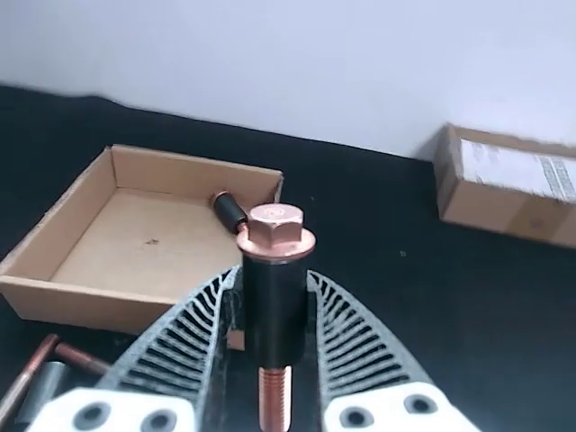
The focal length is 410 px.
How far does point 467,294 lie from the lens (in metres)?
0.336

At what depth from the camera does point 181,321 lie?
101 mm

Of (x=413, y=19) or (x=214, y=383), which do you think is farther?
(x=413, y=19)

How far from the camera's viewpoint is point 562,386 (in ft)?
0.918

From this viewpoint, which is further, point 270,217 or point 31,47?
point 31,47

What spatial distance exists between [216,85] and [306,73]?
0.106 m

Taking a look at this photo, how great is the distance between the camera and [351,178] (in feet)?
1.478

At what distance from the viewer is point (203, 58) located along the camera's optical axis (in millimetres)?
455

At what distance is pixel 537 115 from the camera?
436mm

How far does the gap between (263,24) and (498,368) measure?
14.68 inches

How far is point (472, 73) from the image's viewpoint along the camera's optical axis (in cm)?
42.1

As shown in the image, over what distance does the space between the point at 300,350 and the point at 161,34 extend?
42.0cm

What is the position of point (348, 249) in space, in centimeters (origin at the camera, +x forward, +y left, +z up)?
(36.3, -5.7, -3.5)

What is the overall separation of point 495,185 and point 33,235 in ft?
1.232

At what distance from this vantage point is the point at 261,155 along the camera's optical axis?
0.468 meters

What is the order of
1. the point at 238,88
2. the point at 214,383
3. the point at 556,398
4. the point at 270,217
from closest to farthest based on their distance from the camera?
the point at 214,383 → the point at 270,217 → the point at 556,398 → the point at 238,88

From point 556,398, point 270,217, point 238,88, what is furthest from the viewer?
point 238,88

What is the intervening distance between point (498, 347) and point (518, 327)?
0.103ft

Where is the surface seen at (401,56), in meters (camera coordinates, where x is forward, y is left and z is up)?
(0.421, -0.121, 0.158)

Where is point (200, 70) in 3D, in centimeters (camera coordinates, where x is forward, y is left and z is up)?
(46.4, 9.5, 15.8)

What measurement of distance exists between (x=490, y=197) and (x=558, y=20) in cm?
17.8

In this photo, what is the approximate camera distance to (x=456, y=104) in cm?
44.4

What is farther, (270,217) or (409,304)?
(409,304)
